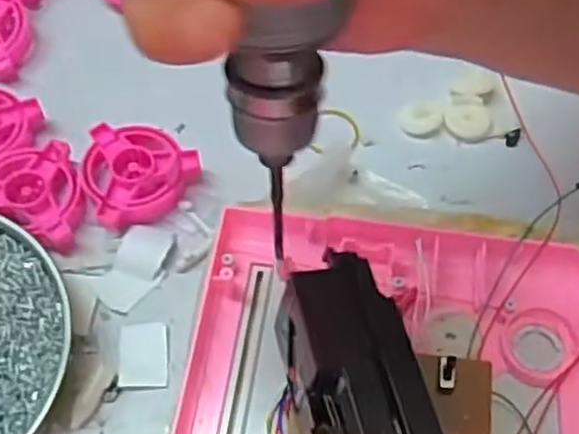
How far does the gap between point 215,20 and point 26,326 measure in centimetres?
21.1

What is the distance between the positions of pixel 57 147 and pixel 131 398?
126 millimetres

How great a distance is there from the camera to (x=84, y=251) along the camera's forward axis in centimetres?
33.9

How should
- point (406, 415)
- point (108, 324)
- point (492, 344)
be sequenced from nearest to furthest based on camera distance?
1. point (406, 415)
2. point (492, 344)
3. point (108, 324)

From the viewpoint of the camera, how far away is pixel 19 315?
305 mm

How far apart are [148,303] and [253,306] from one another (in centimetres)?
6.1

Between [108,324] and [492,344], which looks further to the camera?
[108,324]

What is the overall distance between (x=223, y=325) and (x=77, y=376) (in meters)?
0.071

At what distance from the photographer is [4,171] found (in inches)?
13.59

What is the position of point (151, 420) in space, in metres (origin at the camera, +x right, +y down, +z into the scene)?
(-0.057, 0.084, 0.295)

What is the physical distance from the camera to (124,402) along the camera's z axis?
0.987ft

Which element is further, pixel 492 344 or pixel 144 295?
pixel 144 295

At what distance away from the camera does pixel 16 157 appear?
349mm

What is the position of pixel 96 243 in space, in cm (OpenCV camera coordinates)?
(-9.0, 1.3, 34.2)

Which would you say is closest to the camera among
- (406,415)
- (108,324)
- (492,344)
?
(406,415)

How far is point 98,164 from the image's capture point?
1.179ft

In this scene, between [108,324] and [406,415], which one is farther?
[108,324]

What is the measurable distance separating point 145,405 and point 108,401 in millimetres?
16

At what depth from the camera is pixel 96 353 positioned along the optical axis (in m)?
0.311

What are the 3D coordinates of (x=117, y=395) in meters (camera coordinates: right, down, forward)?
(-0.072, 0.075, 0.302)

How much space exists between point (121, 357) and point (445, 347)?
5.41 inches

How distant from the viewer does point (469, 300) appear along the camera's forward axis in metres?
0.289

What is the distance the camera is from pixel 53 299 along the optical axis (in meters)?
0.308
